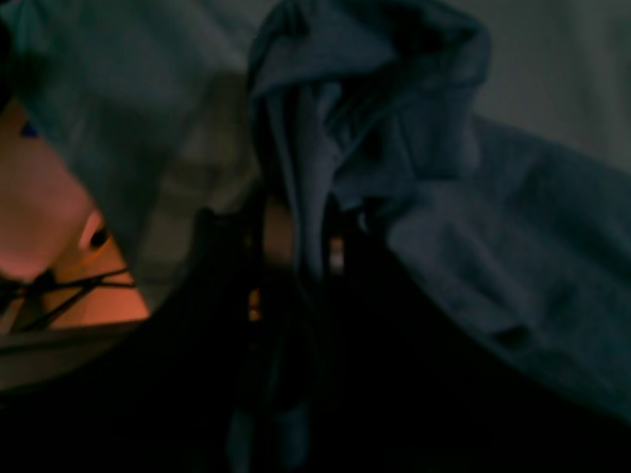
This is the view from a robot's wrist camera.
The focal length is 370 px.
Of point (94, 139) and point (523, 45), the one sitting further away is point (94, 139).
